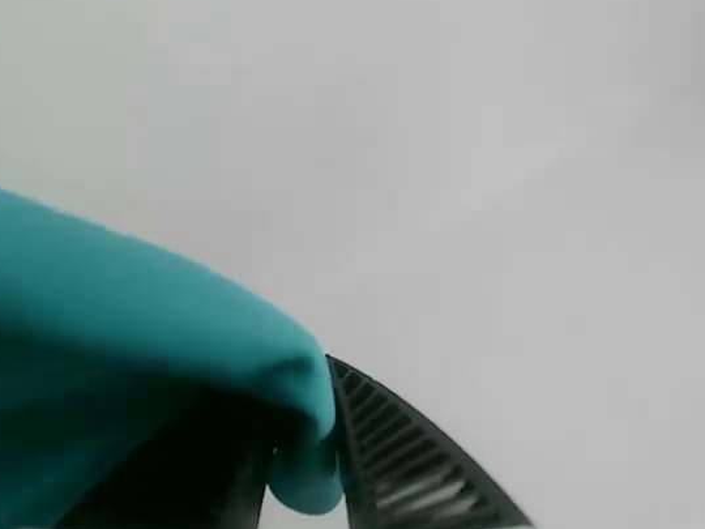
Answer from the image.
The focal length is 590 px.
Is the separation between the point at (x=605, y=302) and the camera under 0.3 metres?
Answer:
no
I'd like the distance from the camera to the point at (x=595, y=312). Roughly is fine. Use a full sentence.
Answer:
The camera is separated from the point at (x=595, y=312) by 59 centimetres.
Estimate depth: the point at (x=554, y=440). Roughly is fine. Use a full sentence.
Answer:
Seen from the camera, the point at (x=554, y=440) lies at a depth of 59 centimetres.
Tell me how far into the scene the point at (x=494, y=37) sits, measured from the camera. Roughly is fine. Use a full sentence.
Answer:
The camera is separated from the point at (x=494, y=37) by 53 centimetres.
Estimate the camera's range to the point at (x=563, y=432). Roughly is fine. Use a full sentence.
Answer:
From the lens, the point at (x=563, y=432) is about 59 centimetres away.
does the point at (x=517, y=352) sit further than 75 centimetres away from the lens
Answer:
no
